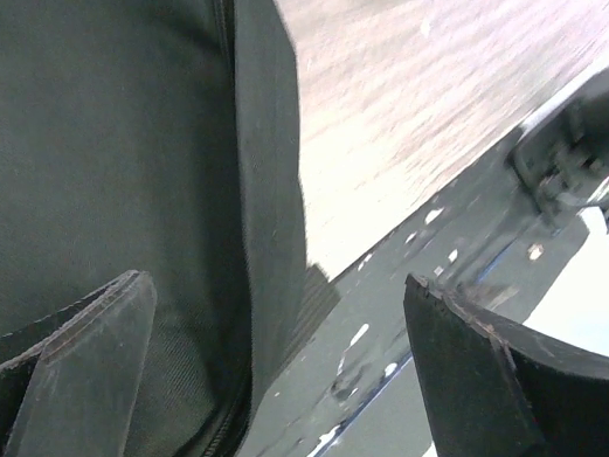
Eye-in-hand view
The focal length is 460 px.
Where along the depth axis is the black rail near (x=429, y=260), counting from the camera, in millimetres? 280 mm
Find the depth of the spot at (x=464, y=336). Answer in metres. 0.105 m
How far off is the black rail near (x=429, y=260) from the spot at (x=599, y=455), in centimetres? 22.1 cm
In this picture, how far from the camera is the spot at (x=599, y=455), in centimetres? 6.2 cm
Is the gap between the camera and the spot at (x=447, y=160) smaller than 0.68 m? Yes
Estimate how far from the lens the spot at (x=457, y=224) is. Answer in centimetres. 29.9 cm
